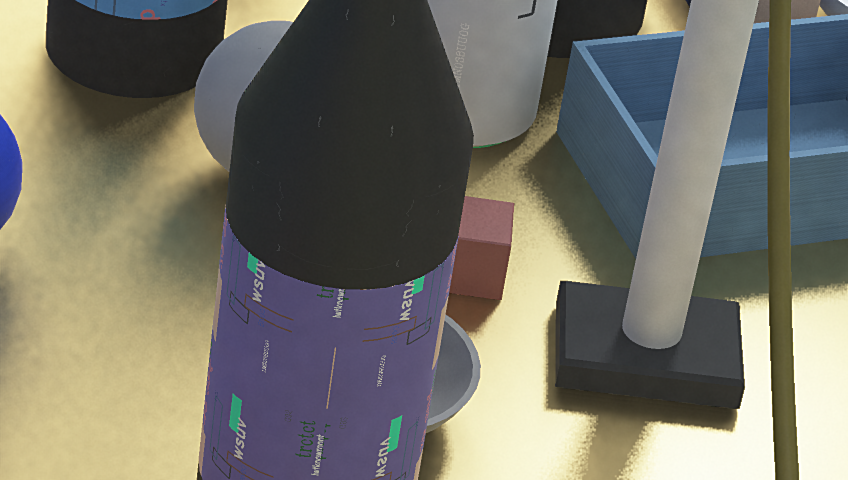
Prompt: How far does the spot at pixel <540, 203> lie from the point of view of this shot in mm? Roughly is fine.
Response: 1258

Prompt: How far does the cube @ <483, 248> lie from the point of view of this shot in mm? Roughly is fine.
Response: 1189

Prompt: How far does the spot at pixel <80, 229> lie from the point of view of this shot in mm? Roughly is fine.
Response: 1207

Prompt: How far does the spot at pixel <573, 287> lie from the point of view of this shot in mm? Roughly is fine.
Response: 1193

